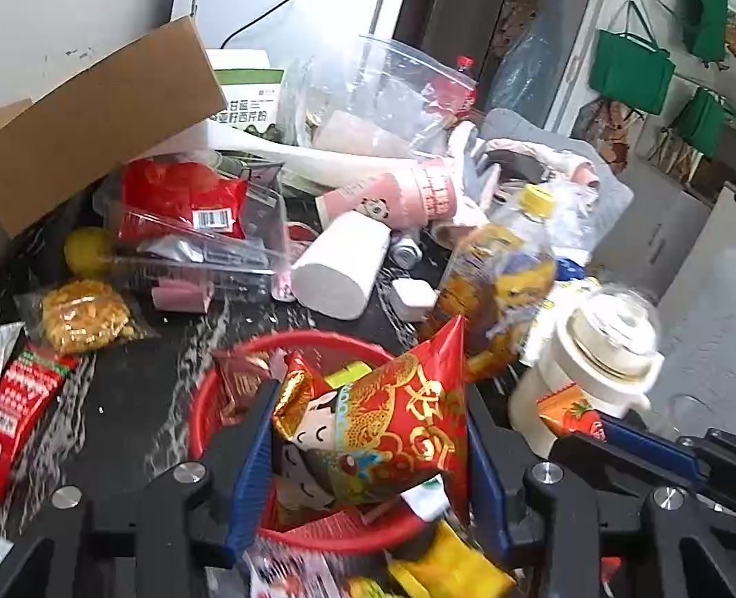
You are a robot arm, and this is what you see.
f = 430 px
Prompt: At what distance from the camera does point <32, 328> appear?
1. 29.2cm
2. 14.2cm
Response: 1. 29.2cm

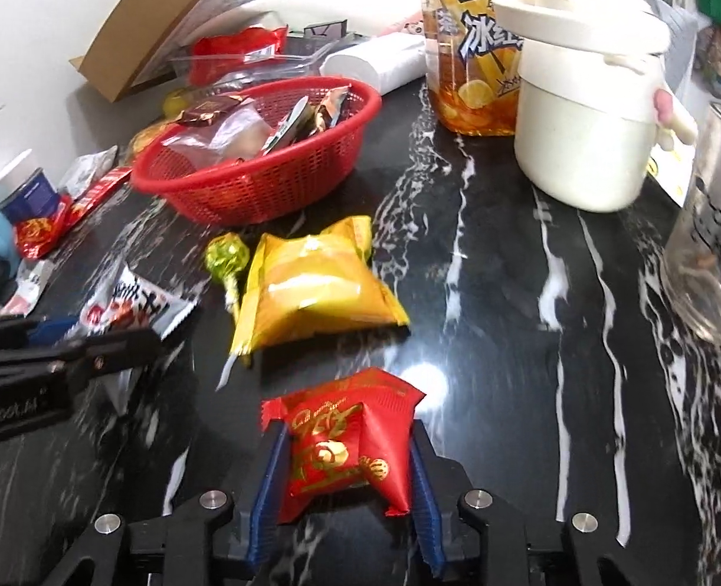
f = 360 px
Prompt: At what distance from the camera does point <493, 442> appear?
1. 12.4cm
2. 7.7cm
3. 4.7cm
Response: 1. 12.4cm

